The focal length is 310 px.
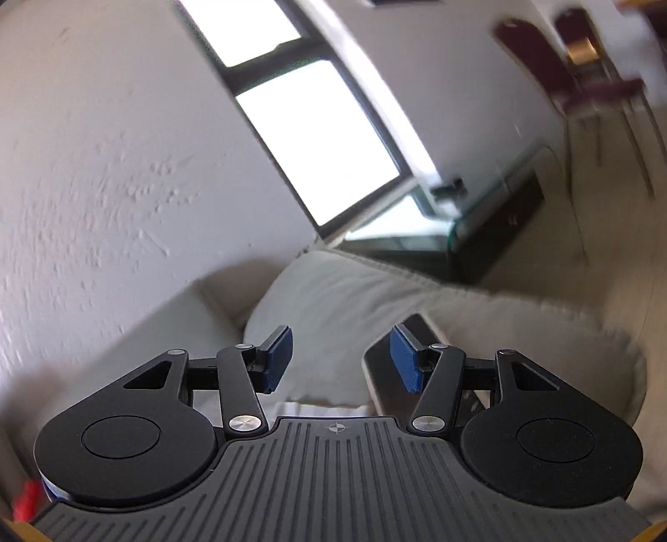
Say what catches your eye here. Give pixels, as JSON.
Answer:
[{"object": "phone", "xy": [386, 377]}, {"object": "window", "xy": [311, 129]}]

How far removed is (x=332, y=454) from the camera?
5.1 cm

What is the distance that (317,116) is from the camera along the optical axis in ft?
2.332

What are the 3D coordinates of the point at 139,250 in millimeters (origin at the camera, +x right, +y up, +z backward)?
(-494, 52, -628)

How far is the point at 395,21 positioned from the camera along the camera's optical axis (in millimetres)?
639

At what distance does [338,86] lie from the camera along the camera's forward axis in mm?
718

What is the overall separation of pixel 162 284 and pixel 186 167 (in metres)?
0.283

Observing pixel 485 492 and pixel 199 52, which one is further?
pixel 199 52

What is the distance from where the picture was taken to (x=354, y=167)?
764 mm

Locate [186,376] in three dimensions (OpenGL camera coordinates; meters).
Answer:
(-0.045, -0.029, -0.077)

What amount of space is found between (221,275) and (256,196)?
0.661ft

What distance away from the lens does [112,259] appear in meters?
0.607

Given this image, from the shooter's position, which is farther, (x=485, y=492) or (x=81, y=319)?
(x=81, y=319)

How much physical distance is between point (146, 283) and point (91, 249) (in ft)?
0.593

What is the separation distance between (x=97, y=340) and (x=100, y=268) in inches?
7.64

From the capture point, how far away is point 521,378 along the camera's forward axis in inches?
2.99

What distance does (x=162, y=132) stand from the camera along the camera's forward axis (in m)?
0.596
